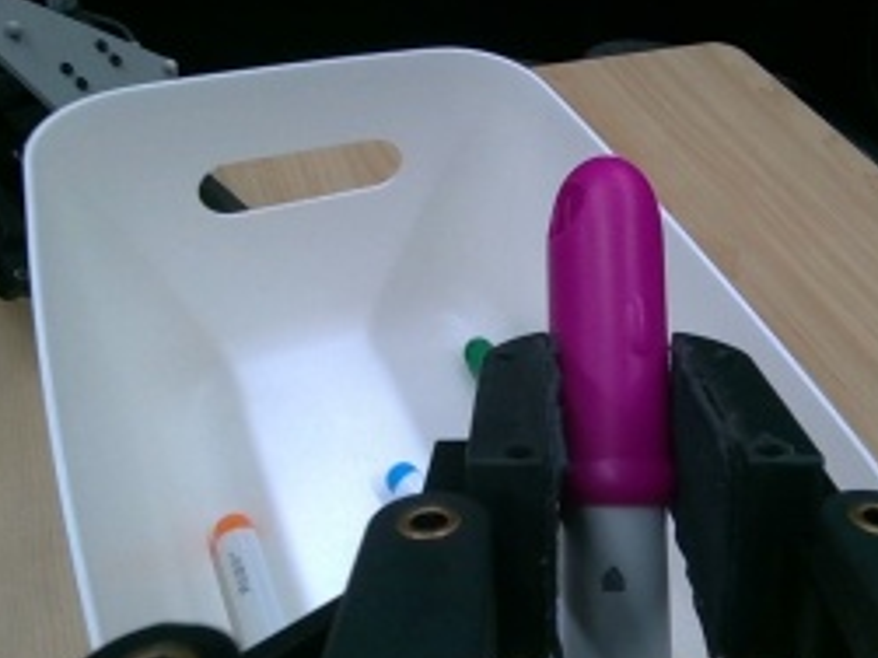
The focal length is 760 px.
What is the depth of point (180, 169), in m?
0.283
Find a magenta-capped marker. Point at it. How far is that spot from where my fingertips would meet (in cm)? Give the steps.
Where the fingertips would meet: at (608, 387), depth ≈ 11.2 cm
Magenta-capped marker: at (606, 281), depth ≈ 10.3 cm
Forward = object depth − fingertip depth = 10.3 − 11.2 = -0.9 cm
Right of the fingertips ≈ -0.1 cm
Down from the fingertips ≈ -1.5 cm
Distance = √(forward² + right² + down²) = √((-0.9)² + (-0.1)² + (-1.5)²) = 1.8 cm
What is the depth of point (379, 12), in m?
1.167
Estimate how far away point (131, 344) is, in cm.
28.9
